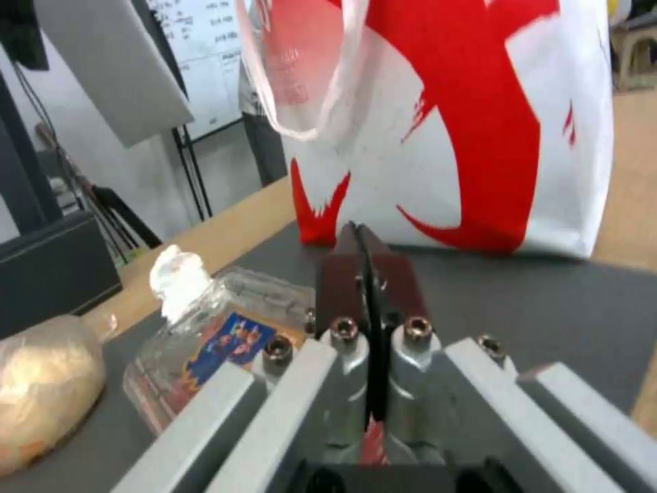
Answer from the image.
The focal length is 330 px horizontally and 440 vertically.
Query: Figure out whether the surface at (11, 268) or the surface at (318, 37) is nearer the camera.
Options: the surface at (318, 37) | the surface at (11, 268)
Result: the surface at (318, 37)
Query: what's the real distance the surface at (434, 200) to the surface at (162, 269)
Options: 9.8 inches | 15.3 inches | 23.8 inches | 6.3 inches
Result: 9.8 inches
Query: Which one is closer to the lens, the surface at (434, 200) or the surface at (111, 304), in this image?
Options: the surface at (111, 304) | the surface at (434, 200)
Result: the surface at (434, 200)
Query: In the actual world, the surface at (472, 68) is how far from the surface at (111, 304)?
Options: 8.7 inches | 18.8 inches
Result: 18.8 inches
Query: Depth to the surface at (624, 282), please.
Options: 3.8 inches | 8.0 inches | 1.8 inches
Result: 8.0 inches
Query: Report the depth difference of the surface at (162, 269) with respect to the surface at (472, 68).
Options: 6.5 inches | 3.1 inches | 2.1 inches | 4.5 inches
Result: 4.5 inches
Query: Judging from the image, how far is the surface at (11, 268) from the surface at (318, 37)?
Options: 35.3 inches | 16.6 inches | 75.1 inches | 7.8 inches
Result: 16.6 inches
